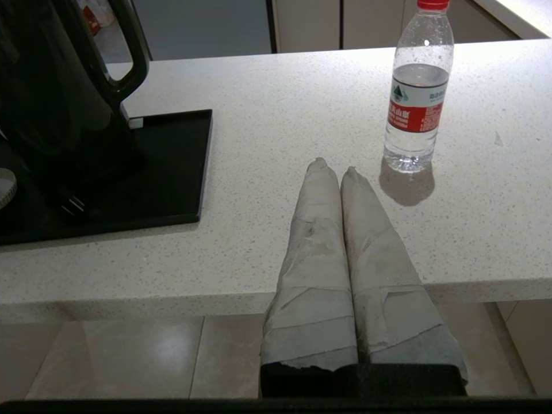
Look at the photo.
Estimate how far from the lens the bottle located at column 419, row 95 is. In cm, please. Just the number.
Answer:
38.5
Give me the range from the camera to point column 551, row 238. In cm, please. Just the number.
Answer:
35.8
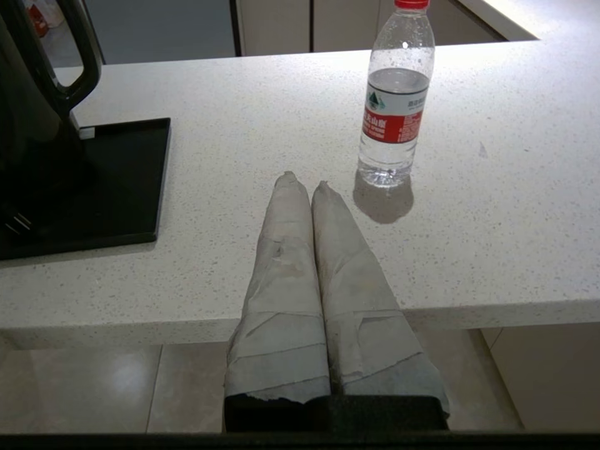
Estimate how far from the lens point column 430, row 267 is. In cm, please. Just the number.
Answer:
38.5
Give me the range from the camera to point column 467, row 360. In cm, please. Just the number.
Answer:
110.0
